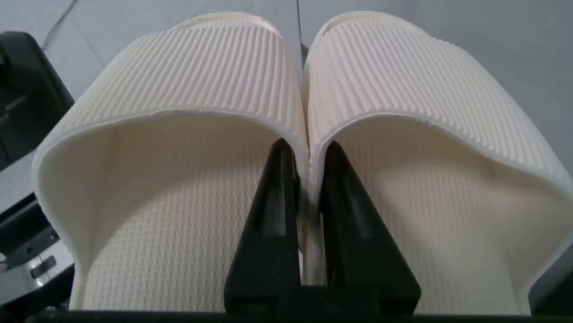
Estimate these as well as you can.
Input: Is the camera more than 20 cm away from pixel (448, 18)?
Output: Yes
